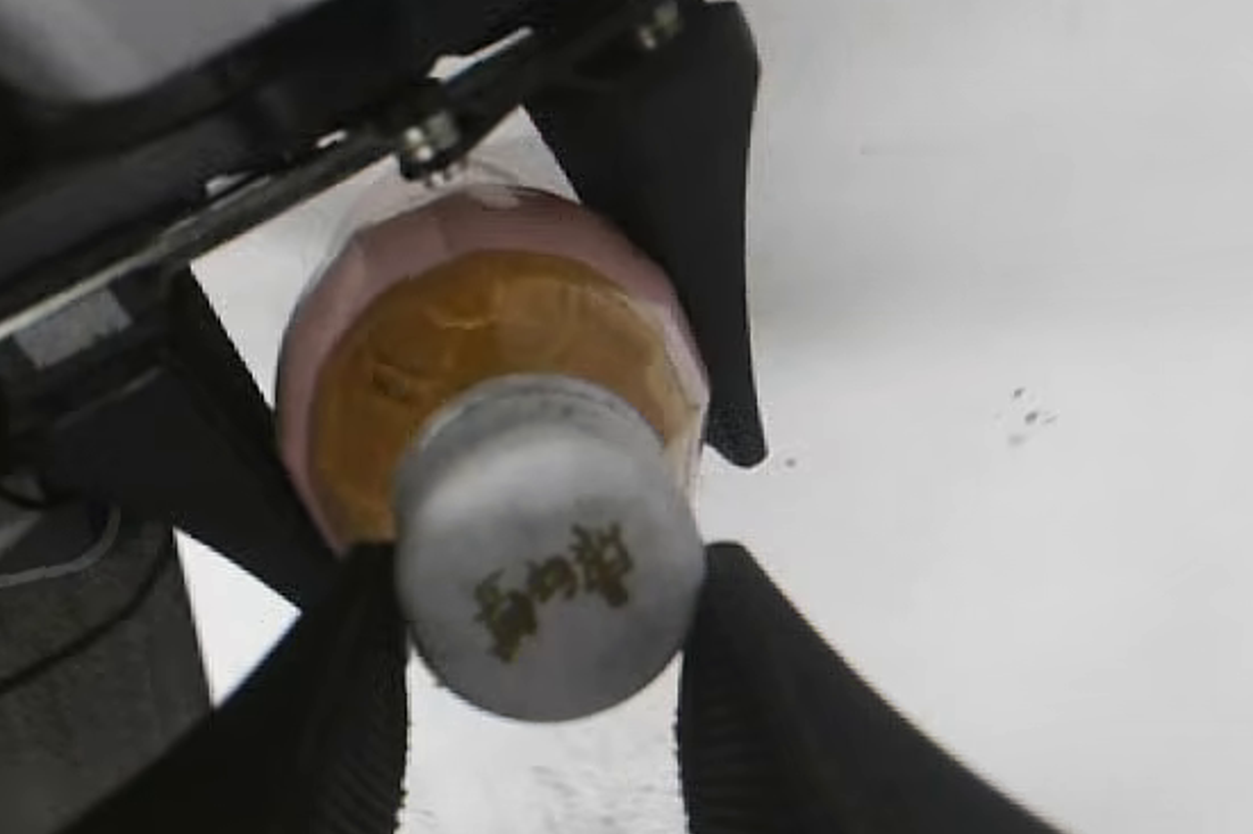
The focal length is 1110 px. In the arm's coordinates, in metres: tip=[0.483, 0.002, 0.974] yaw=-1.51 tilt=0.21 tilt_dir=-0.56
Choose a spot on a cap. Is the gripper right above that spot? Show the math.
Cap: at (549, 548)
Spot straight below the gripper: (549, 631)
Error right in the picture ≈ -0.003 m
Error up in the picture ≈ 0.018 m
Picture right, in the arm's axes = (cos(yaw), sin(yaw)) = (cos(-1.51), sin(-1.51)) = (0.061, -0.998)
Picture up, in the arm's axes = (-sin(yaw), cos(yaw)) = (0.998, 0.061)
Move = error right × picture right + error up × picture up = -0.003 × (0.061, -0.998) + 0.018 × (0.998, 0.061) = (0.018, 0.004) m
New position = tip + move = (0.483, 0.002) + (0.018, 0.004) = (0.501, 0.006) m
Length of the move = √(0.018² + 0.004²) = 0.018 m
Lined up (within 0.02 m)? 0.018 < 0.02, so yes
